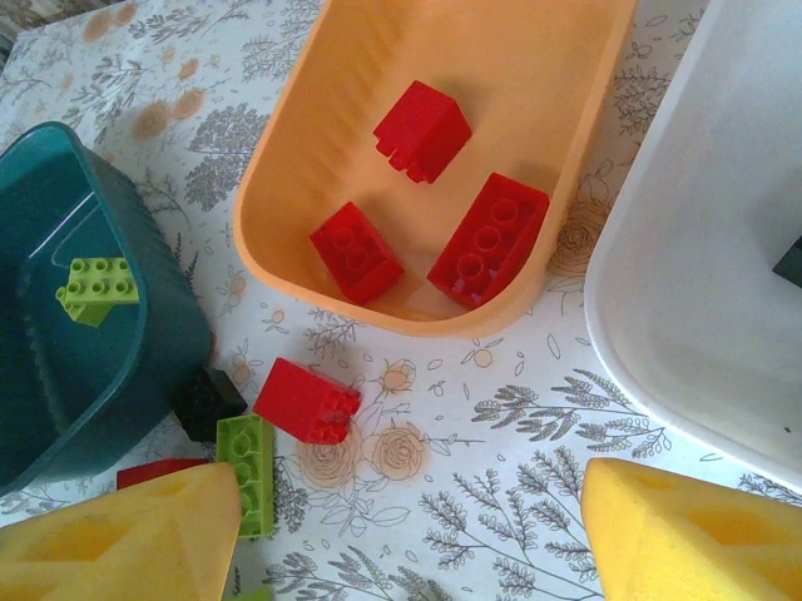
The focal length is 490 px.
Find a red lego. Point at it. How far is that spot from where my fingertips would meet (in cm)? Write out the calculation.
Where the fingertips would meet: pixel (410, 486), depth: about 9.3 cm
Red lego: pixel (424, 130), depth: about 25.7 cm
Forward = object depth - fingertip depth = 25.7 - 9.3 = 16.4 cm
Right of the fingertips: about 0.9 cm
Down from the fingertips: about -12.5 cm
Straight-line distance = sqrt(forward^2 + right^2 + down^2) = sqrt(16.4^2 + 0.9^2 + (-12.5)^2) = 20.6 cm
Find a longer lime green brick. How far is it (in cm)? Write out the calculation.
Position in the image: (246, 435)
Edge pixels: (245, 416), (245, 536)
Size in the image = 536 - 416 = 120 px
Real size: about 6.3 cm
Distance from the camera = focal length * real size / size in the image = 490 * 6.3 / 120 = 25.7 cm
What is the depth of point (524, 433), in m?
0.23
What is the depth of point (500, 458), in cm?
23.2
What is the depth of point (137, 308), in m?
0.35
